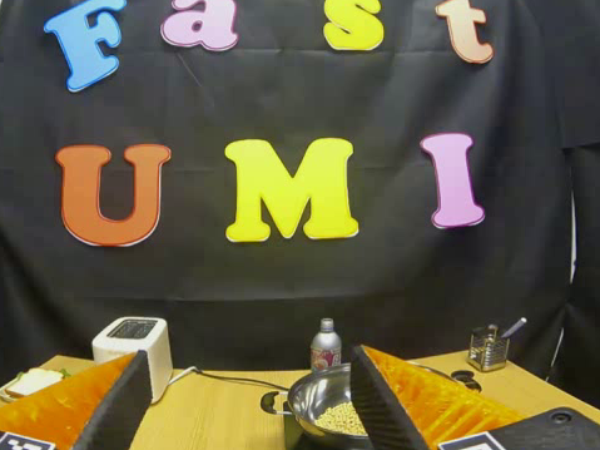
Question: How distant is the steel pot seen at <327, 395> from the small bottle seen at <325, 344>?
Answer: 17.4 centimetres

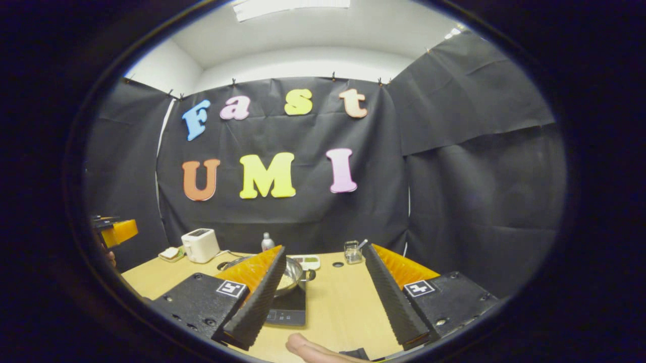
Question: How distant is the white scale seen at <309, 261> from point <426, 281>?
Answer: 74.8 centimetres

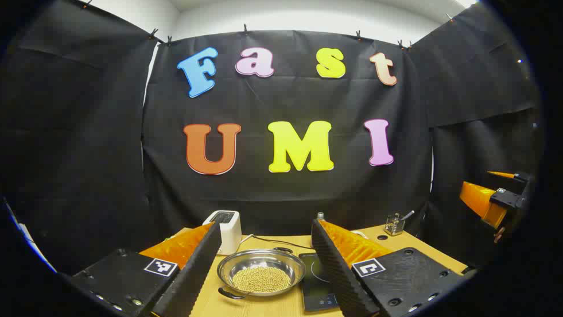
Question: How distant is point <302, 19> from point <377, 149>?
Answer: 121.4 centimetres

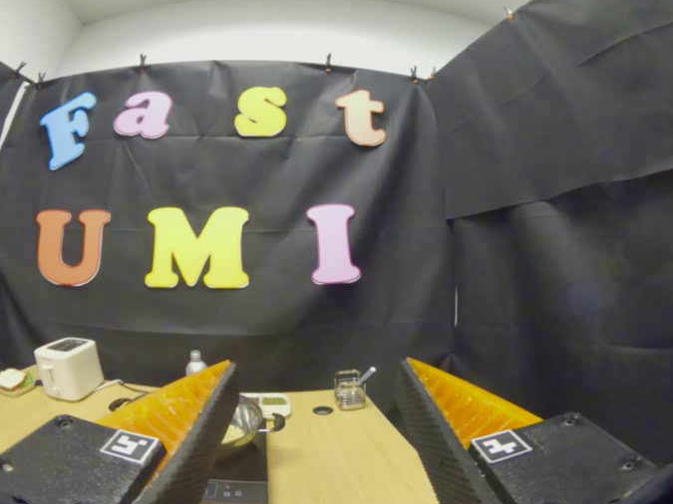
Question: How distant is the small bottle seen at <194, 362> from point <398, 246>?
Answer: 79.6 centimetres

